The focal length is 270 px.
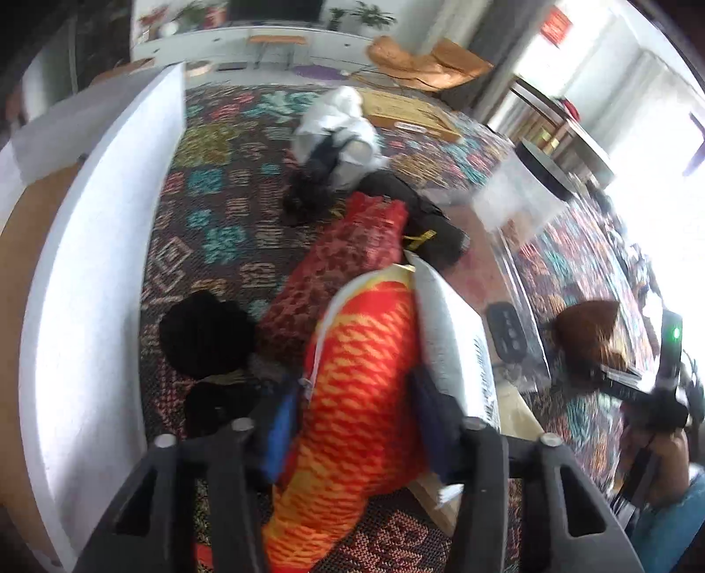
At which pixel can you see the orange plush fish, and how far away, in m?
(361,396), 0.094 m

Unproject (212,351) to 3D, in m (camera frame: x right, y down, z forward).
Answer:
(-0.078, 0.026, 0.130)

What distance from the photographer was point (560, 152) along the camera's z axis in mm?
2251

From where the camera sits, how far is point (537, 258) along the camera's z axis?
313mm

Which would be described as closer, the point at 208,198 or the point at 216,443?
the point at 216,443

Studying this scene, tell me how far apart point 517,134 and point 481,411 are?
8.722 ft

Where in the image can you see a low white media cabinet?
(329, 46)

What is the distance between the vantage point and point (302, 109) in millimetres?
323

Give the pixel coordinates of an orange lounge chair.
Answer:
(422, 61)

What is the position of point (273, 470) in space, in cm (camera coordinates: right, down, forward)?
(-2.4, 4.9, 6.6)

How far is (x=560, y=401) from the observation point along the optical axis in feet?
0.72

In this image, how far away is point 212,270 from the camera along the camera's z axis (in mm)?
181

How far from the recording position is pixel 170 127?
0.628ft

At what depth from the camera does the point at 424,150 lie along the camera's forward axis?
35.2 cm

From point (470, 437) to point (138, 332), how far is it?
0.661 ft

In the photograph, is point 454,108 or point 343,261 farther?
point 454,108

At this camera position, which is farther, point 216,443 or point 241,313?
point 241,313

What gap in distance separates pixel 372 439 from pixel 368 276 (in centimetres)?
7.1

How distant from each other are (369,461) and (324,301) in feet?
0.29

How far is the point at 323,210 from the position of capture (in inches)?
8.66

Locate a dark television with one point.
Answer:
[269, 5]
